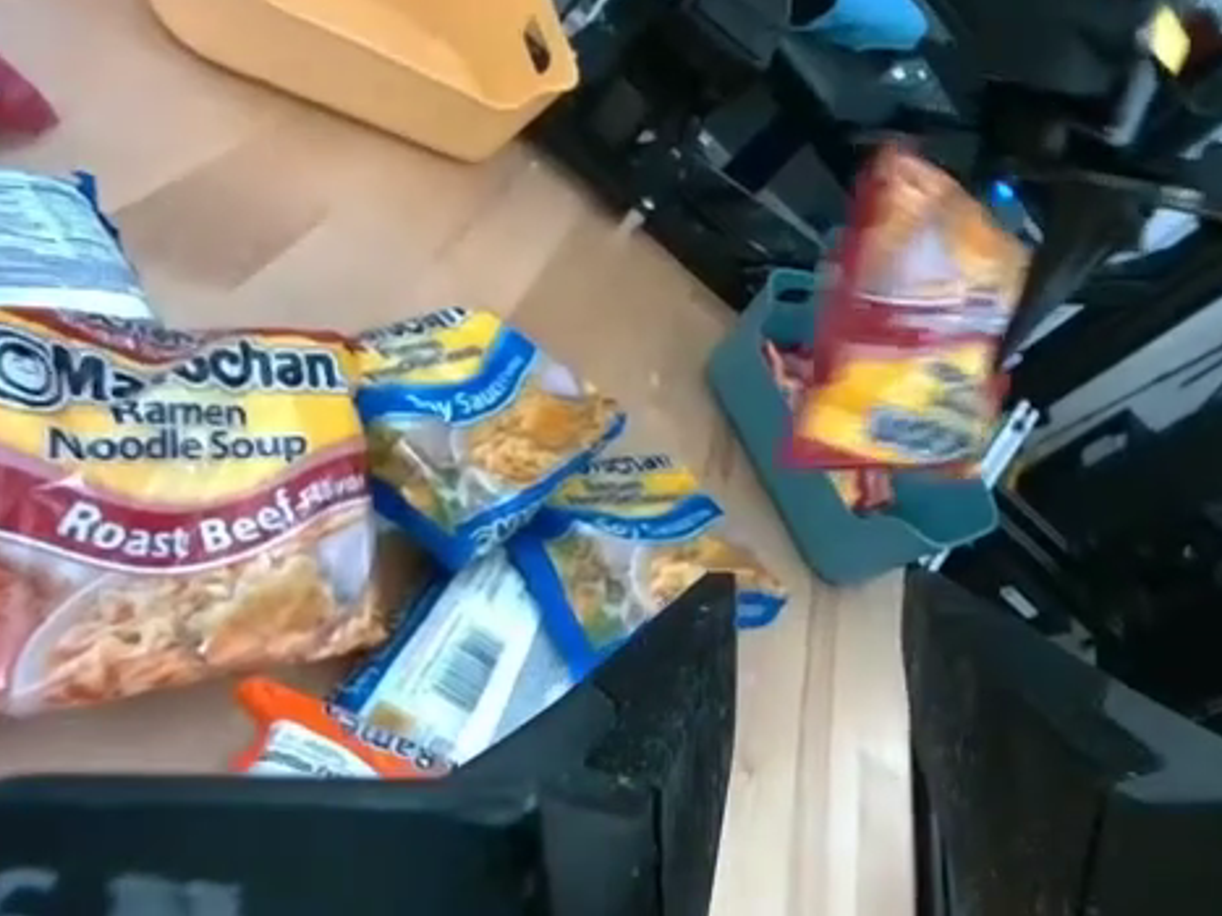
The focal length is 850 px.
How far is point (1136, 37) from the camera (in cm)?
29.9
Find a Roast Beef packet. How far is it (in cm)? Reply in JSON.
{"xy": [129, 501], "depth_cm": 22.9}
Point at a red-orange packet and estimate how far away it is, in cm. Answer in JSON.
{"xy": [911, 307], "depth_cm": 31.0}
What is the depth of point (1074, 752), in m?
0.063
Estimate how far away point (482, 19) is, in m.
0.537
